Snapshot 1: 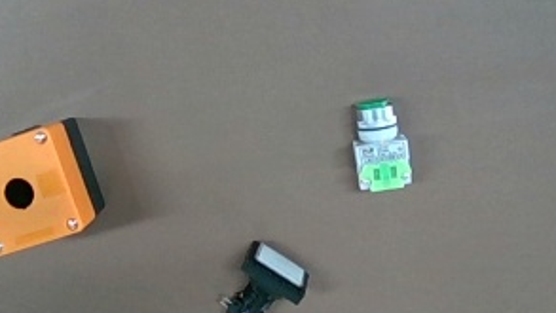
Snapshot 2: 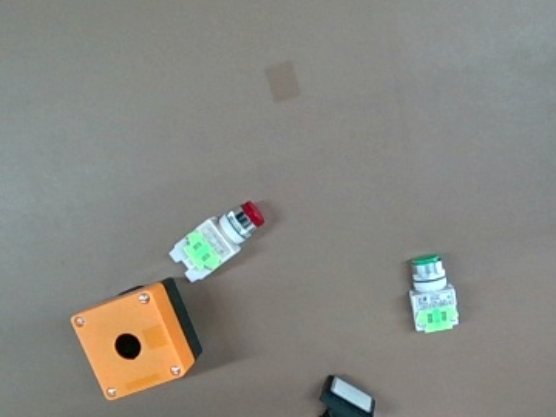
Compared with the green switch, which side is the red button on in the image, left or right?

left

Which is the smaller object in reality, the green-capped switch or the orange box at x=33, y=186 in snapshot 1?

the green-capped switch

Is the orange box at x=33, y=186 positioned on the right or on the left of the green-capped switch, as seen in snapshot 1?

left

